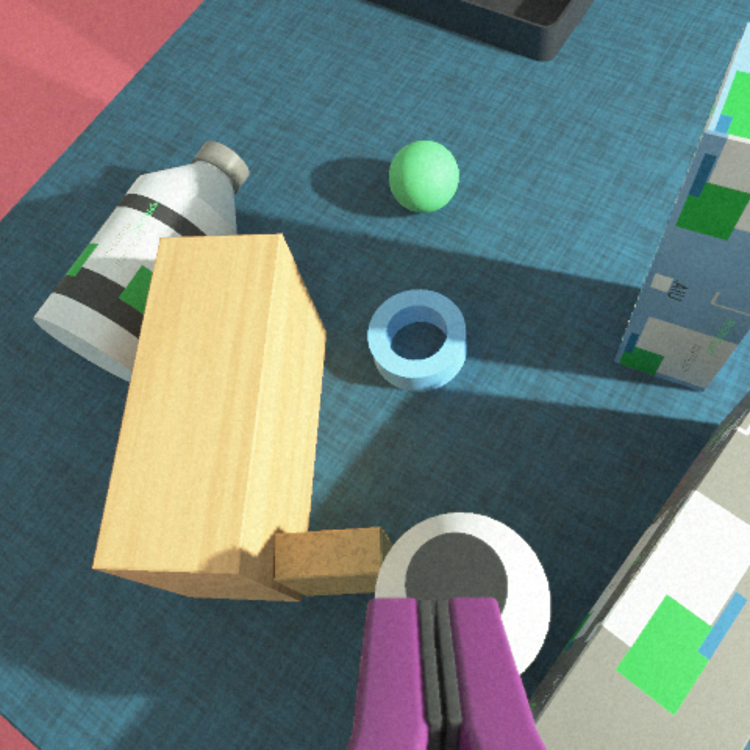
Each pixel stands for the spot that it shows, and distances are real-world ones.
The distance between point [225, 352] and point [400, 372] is 0.103 meters.
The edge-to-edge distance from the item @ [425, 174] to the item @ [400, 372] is 0.053 meters.
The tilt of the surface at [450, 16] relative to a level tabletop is 90 deg.
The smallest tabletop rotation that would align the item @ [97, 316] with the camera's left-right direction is 62 deg.
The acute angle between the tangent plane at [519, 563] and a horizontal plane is 58 deg.
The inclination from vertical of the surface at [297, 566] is 90 deg.
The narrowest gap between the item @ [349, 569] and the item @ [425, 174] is 0.187 meters.
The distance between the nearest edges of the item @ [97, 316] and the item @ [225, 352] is 0.012 meters.
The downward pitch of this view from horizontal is 65 deg.
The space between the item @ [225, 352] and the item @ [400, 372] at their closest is 0.027 meters.
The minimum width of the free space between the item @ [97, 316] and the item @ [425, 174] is 0.081 meters.
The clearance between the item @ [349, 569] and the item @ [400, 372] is 0.083 meters.
